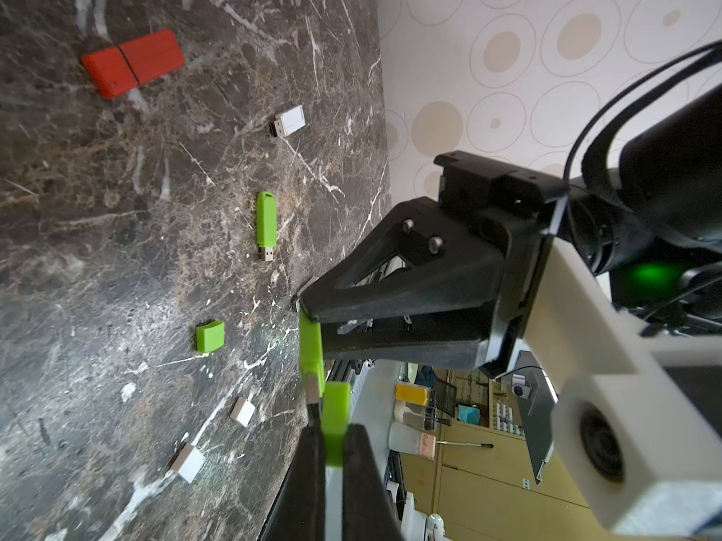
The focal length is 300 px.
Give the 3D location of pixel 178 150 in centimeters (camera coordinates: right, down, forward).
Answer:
(-11.2, -6.9, 17.5)

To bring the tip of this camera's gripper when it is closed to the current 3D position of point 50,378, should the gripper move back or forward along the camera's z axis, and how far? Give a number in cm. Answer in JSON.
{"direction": "forward", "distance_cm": 2.6}

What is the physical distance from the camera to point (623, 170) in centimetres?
15.8

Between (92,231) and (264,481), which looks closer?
(92,231)

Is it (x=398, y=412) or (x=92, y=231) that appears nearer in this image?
(x=92, y=231)

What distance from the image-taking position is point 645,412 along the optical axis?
8.5 centimetres

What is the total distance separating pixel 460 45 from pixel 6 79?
653 mm

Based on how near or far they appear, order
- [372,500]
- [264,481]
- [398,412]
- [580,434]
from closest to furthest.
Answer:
[372,500], [580,434], [264,481], [398,412]

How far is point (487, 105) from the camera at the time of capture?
0.62m

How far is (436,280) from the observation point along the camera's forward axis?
12.2cm

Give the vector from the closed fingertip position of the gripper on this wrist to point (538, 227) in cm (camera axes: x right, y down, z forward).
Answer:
(7.9, -6.7, 3.4)

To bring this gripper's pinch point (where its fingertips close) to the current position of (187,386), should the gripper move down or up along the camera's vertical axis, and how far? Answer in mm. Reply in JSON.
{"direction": "down", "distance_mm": 22}

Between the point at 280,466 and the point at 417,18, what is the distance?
0.70m

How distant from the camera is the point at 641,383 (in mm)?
90

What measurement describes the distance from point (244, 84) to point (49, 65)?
0.13 meters

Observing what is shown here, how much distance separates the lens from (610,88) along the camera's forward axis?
563mm

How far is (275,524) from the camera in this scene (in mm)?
60

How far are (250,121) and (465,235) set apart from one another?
19.4 centimetres

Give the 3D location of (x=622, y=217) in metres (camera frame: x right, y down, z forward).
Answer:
(0.130, -0.025, 0.166)

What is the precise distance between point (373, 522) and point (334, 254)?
1.182ft

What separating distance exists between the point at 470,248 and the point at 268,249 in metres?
0.18

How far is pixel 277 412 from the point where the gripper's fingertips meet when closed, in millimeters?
234

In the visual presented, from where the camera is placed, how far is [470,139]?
2.161 feet

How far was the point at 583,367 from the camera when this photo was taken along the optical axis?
0.12m

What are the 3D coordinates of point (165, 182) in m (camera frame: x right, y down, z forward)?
(-0.116, -0.048, 0.168)

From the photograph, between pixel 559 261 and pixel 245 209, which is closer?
pixel 559 261

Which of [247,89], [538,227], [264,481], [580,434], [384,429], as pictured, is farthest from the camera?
[384,429]
